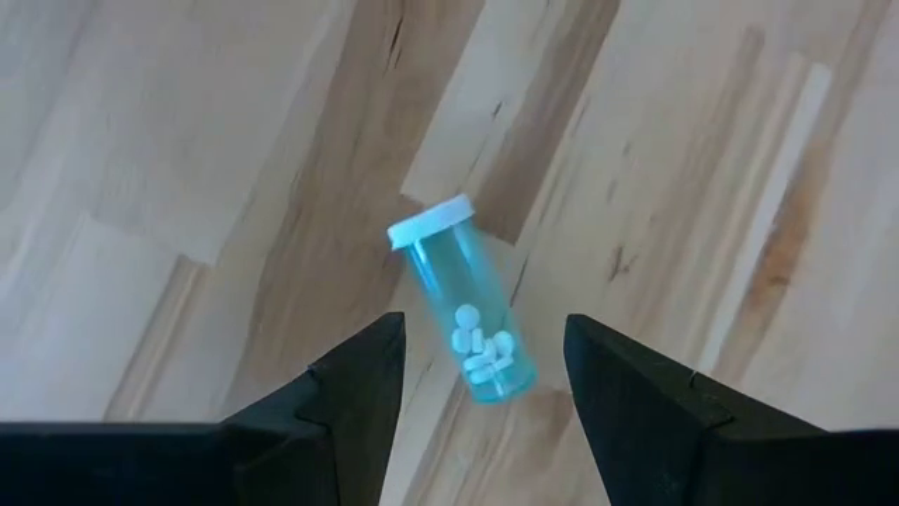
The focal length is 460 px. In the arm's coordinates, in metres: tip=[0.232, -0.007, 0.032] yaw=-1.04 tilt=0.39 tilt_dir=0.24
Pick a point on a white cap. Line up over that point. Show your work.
White cap: at (451, 211)
Where the gripper would land: (469, 317)
Offset right in the image ≈ -0.006 m
Offset up in the image ≈ 0.034 m
Image right, in the arm's axes = (cos(yaw), sin(yaw)) = (cos(-1.04), sin(-1.04)) = (0.506, -0.862)
Image up, in the arm's axes = (-sin(yaw), cos(yaw)) = (0.862, 0.506)
Move = offset right · image right + offset up · image up = -0.006 · (0.506, -0.862) + 0.034 · (0.862, 0.506) = (0.026, 0.022) m
Goal = tip + move = (0.232, -0.007) + (0.026, 0.022) = (0.258, 0.015) m
Distance to move = √(0.026² + 0.022²) = 0.034 m
Lined up to begin with (within 0.02 m)? 0.034 ≥ 0.02, so no
